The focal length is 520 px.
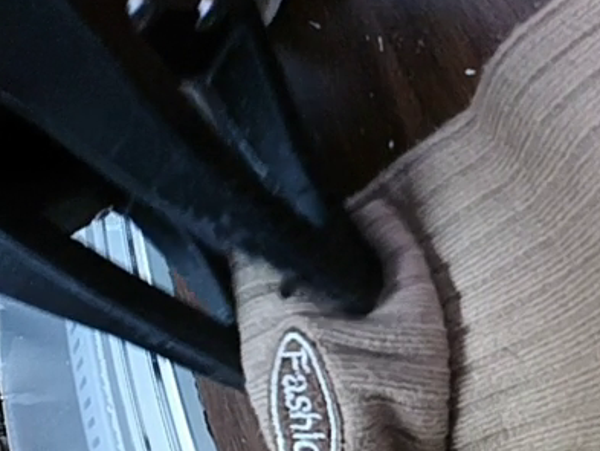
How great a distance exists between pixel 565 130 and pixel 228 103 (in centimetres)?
6.9

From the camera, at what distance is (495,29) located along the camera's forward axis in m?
0.09

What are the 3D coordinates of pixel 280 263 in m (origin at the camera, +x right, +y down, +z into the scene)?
(-0.003, 0.006, 0.082)

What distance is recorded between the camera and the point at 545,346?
0.245ft

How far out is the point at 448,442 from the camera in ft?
0.27

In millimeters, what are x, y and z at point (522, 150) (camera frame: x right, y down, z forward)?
(39, -13, 84)

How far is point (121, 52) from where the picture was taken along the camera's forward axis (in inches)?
2.59

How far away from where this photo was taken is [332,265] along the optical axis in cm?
8.4

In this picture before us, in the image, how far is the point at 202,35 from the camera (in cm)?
10.8

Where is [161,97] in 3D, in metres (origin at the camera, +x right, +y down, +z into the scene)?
(-0.019, -0.018, 0.069)

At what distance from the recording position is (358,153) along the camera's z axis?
11.6 cm

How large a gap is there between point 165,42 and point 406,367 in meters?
0.08

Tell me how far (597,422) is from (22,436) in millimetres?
546

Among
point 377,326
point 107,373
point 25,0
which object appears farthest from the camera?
point 107,373

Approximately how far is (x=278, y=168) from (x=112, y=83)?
0.04 m

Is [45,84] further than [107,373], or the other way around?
[107,373]

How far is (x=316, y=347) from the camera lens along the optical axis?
3.22 inches

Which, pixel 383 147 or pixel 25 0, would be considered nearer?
pixel 25 0

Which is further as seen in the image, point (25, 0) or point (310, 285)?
point (310, 285)

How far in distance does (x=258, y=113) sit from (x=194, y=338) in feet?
0.15

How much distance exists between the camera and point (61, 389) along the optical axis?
0.30m

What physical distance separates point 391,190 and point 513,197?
26mm

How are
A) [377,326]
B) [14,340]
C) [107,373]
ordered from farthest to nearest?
[14,340] → [107,373] → [377,326]
